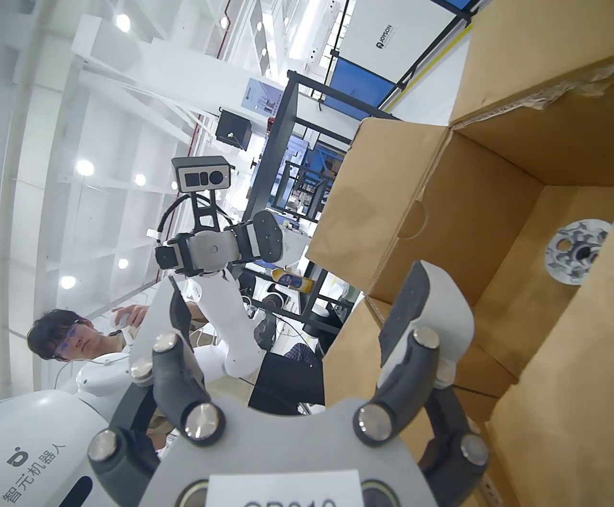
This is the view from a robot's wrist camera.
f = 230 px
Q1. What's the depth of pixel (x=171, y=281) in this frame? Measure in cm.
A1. 10.6 cm

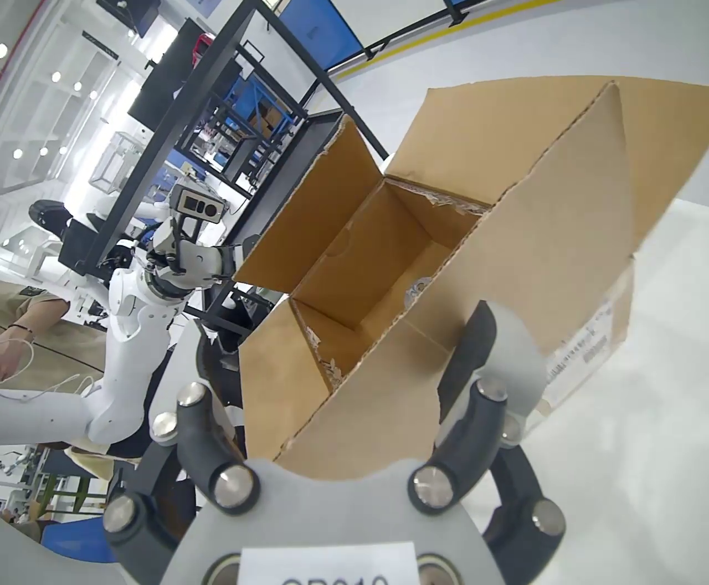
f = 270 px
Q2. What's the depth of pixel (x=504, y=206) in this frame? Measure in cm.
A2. 10.3 cm

